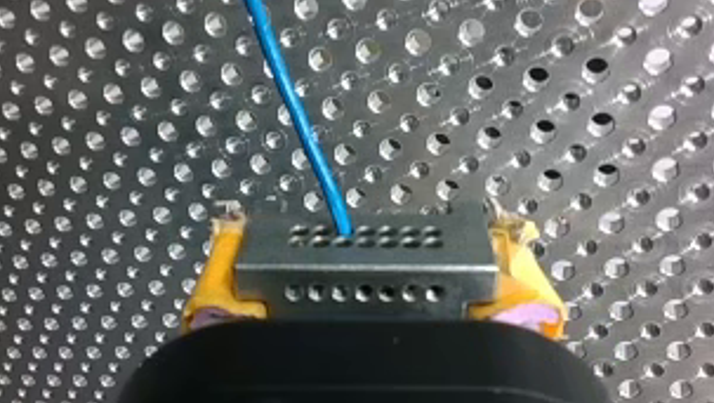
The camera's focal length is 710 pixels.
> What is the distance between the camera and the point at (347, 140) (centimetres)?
Roughly 29.0 centimeters.
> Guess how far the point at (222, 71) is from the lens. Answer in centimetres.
Roughly 29.6 centimeters.
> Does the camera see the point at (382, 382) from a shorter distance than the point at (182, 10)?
Yes.
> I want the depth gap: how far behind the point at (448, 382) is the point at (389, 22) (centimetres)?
Roughly 18.6 centimeters.
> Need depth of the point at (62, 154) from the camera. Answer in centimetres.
Roughly 34.2 centimeters.
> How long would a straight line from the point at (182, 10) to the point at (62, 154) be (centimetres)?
Roughly 10.3 centimeters.
